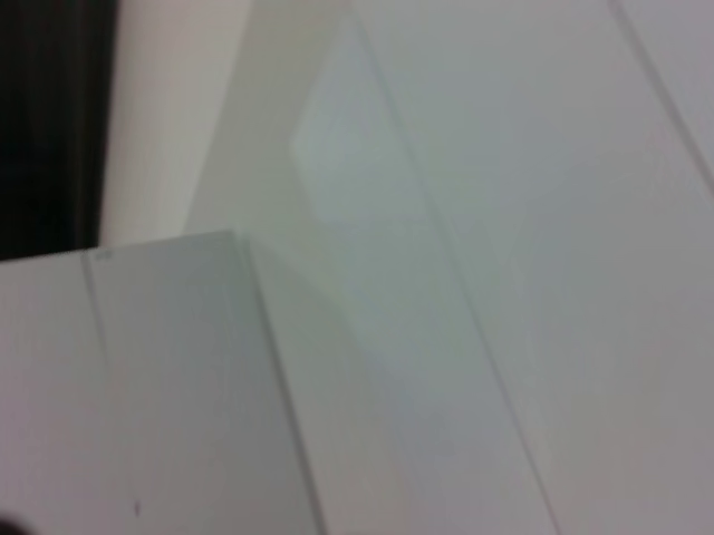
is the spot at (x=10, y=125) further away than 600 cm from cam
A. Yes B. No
B
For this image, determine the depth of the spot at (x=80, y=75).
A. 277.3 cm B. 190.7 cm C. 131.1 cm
A
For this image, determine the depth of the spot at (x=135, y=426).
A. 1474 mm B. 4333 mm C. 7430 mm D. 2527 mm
A
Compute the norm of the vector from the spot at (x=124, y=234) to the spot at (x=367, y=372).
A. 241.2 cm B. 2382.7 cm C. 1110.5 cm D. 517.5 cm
A
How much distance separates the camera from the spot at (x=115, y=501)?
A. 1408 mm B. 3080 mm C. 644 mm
A
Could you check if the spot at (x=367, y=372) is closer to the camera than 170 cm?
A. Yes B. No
A
